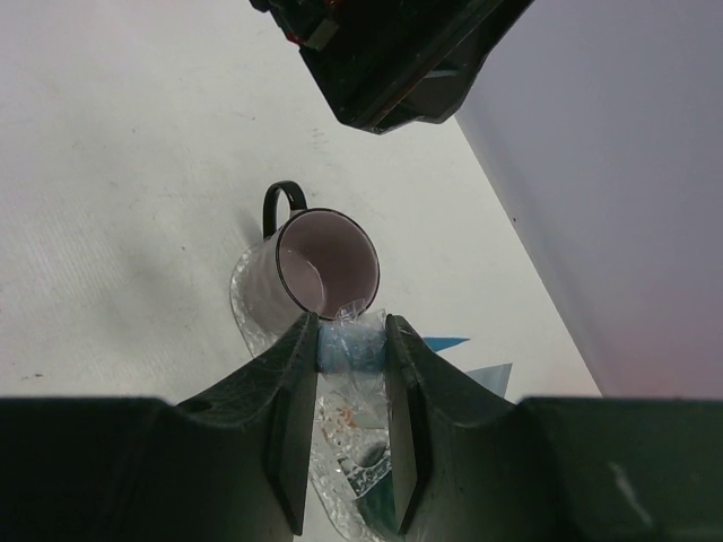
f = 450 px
(1) What's farther from the viewpoint: the spot at pixel (45, 256) or the spot at pixel (626, 503)?
Solution: the spot at pixel (45, 256)
(2) camera to the spot at pixel (389, 151) distance pls
Answer in millimeters. No need to be exact.
Solution: 533 millimetres
(3) What distance is there between the spot at pixel (389, 151) and the spot at pixel (176, 297)? Answer in millimeters. No need to be exact.
Solution: 303 millimetres
(4) Need the closer of the spot at pixel (593, 228) and the spot at pixel (617, 27) to the camera.
Solution: the spot at pixel (617, 27)
(5) what depth is the spot at pixel (703, 96) at
Answer in millimeters. No need to be exact.
Solution: 454 millimetres
(6) Is the spot at pixel (176, 297) less than 200 millimetres from the camera? Yes or no?
Solution: no
